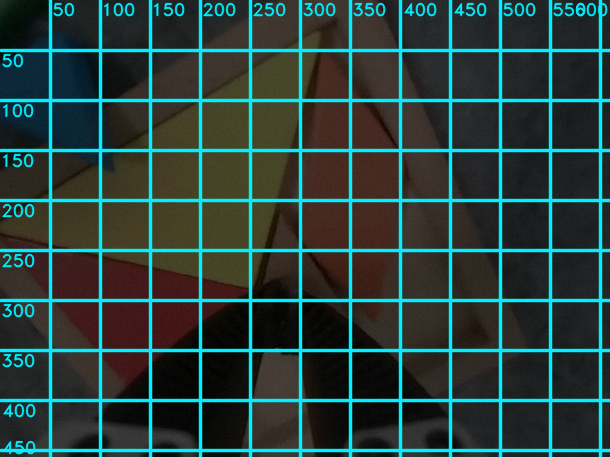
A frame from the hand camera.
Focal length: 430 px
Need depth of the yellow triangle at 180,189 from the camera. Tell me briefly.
11.0 centimeters.

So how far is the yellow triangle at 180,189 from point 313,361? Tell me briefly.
I'd say 5.4 centimeters.

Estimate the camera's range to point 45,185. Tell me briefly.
10.8 centimeters or so.

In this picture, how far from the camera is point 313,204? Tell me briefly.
Point 313,204 sits about 11.4 centimeters away.

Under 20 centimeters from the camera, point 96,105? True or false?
true

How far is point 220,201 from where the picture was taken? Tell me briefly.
It's roughly 11.2 centimeters from the lens.

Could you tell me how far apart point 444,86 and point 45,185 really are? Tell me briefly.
approx 10.6 centimeters

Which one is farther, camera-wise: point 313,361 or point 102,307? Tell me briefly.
I'd go with point 102,307.

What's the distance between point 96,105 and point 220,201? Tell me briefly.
Just about 3.6 centimeters.

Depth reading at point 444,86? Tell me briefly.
Depth: 11.6 centimeters.

